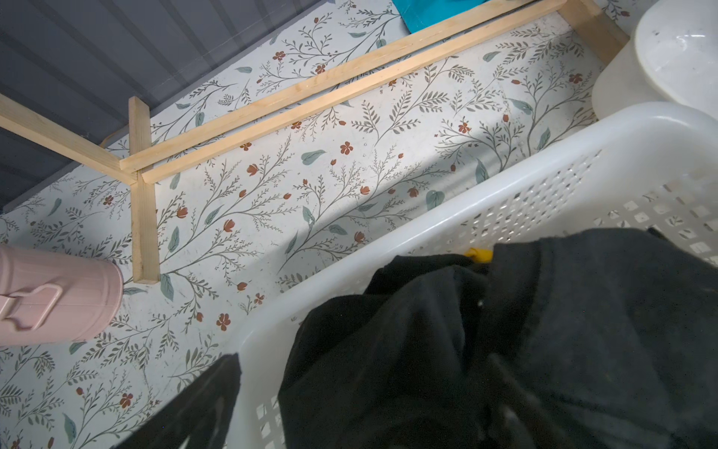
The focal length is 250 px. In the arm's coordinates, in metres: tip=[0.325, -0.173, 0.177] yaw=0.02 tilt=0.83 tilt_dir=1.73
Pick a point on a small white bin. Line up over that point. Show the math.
Small white bin: pixel (632, 173)
Where the gripper would land: (384, 339)
Offset right in the picture ≈ 0.191 m
Offset up in the picture ≈ 0.111 m
Picture right, in the arm's axes = (cos(yaw), sin(yaw)) = (cos(0.02), sin(0.02)) = (1.000, 0.020)
Picture up, in the arm's axes = (-sin(yaw), cos(yaw)) = (-0.020, 1.000)
Move = offset right × picture right + offset up × picture up = 0.191 × (1.000, 0.020) + 0.111 × (-0.020, 1.000) = (0.189, 0.115) m
Goal = tip + move = (0.325, -0.173) + (0.189, 0.115) = (0.514, -0.058) m
Distance to move = √(0.189² + 0.115²) = 0.221 m
Already lined up (within 0.02 m)? 0.221 ≥ 0.02, so no
